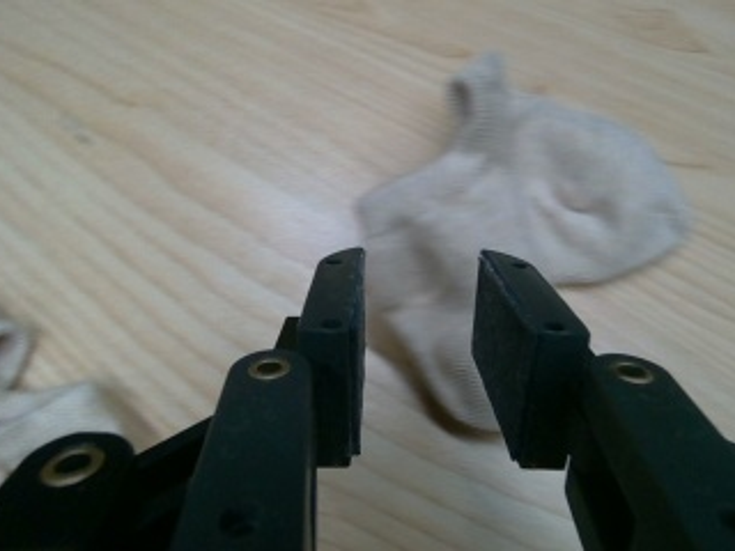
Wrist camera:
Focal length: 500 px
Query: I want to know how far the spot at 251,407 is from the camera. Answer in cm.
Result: about 6.2 cm
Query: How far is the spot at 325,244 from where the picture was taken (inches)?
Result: about 6.1 in
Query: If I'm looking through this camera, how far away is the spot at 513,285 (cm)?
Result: about 8.6 cm
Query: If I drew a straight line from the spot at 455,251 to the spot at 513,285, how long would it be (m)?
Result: about 0.045 m
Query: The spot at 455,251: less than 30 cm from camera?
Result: yes
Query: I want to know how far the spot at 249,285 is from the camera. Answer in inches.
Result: about 5.8 in
